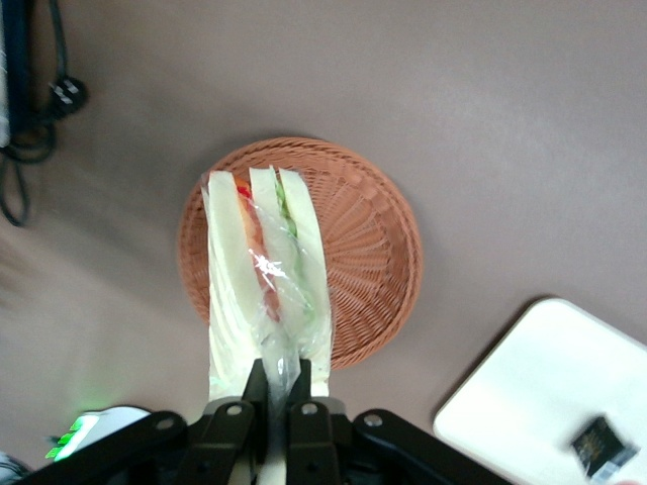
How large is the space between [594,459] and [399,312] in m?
0.345

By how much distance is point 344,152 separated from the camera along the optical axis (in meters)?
0.417

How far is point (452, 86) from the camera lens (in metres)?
0.432

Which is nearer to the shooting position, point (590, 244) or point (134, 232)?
point (590, 244)

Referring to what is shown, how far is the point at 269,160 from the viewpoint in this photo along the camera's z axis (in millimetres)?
442

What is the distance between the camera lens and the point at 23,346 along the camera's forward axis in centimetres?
62.8

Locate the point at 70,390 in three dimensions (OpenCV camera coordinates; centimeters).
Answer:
(-42.6, 23.8, 64.8)

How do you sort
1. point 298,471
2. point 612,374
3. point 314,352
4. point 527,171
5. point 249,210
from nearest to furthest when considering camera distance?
point 298,471 < point 314,352 < point 249,210 < point 527,171 < point 612,374

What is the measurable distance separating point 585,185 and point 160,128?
1.683 ft

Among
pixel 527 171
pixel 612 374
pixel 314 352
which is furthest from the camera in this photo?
pixel 612 374

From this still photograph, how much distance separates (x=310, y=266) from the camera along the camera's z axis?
0.171 metres

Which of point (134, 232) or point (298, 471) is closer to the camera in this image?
point (298, 471)

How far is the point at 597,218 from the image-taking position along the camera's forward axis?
0.459 meters

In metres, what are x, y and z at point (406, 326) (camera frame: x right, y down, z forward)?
(0.110, 0.108, 0.536)

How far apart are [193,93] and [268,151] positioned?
0.436 ft

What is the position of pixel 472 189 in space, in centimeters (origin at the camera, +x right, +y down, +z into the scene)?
(17.4, -6.9, 46.5)

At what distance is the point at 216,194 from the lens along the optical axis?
0.599ft

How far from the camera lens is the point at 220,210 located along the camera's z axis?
0.177 m

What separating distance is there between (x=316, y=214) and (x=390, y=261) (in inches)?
4.27

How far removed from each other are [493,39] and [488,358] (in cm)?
39.0

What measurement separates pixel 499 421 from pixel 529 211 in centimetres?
31.3

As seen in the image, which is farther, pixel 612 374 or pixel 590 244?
pixel 612 374

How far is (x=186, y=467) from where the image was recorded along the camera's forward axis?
84 millimetres
